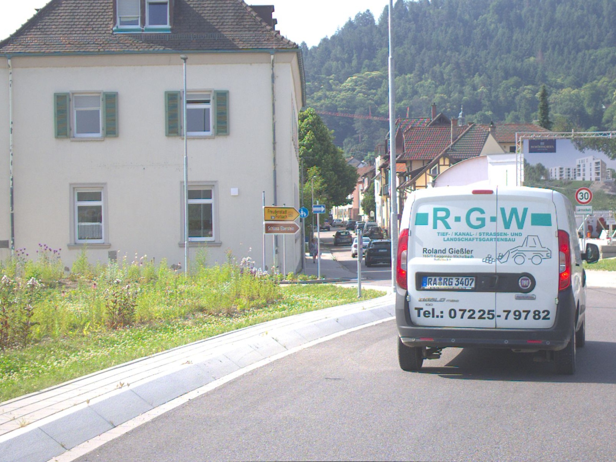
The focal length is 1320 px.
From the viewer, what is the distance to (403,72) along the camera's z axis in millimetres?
25389

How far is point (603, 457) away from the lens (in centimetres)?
841

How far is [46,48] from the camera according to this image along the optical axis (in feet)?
165

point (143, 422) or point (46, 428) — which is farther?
point (143, 422)

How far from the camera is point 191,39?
50.5 meters

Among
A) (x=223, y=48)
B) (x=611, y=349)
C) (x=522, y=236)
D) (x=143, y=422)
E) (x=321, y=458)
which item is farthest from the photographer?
(x=223, y=48)

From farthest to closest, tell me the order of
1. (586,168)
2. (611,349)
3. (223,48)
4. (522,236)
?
(586,168)
(223,48)
(611,349)
(522,236)

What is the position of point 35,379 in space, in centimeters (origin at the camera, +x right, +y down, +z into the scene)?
(-235, 127, 1141)

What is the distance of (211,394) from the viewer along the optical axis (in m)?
11.6

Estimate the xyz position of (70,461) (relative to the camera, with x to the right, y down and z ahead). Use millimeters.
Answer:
(-1494, 1439, 8331)

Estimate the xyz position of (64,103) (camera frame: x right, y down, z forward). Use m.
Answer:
(-9.29, -4.81, 50.37)

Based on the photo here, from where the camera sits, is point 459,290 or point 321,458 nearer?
point 321,458

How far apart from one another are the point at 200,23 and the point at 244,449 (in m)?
43.5

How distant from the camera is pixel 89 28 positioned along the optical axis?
50.9m

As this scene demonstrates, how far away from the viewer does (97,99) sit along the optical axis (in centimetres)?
5057

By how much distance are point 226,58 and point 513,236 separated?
38.8 metres

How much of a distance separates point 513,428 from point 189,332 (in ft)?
26.3

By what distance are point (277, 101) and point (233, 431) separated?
41.3m

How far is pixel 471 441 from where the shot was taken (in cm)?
902

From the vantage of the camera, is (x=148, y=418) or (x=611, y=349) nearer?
(x=148, y=418)

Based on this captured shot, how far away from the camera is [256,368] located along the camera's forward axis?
13.6 metres

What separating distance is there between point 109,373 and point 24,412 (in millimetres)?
2512

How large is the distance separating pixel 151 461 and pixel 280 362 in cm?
593
